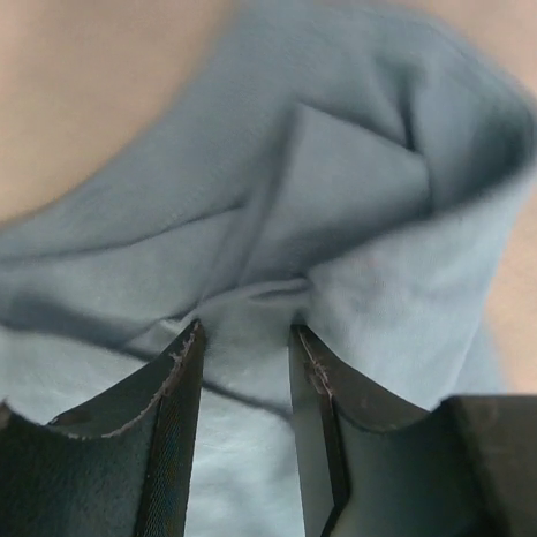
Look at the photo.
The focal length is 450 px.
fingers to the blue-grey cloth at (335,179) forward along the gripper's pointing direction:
2.9 centimeters
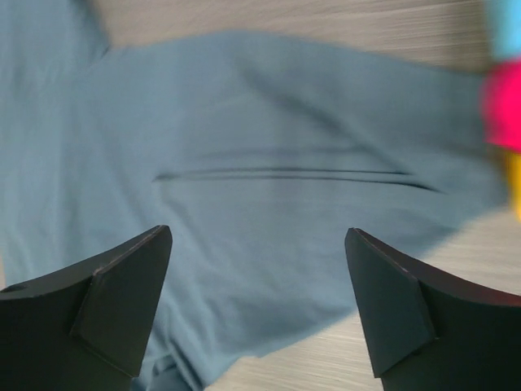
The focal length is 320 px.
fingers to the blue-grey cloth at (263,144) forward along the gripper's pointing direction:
15.6 centimeters
